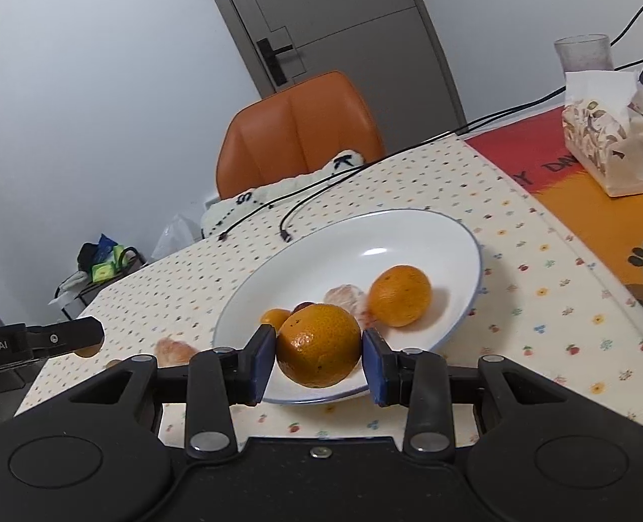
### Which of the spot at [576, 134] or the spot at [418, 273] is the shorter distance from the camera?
the spot at [418, 273]

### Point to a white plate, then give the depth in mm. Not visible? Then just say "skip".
[411, 234], 306 mm

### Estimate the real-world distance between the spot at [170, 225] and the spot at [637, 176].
about 1771 mm

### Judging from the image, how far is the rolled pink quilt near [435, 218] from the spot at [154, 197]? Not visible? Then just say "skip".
skip

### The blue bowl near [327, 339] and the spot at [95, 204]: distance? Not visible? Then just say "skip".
skip

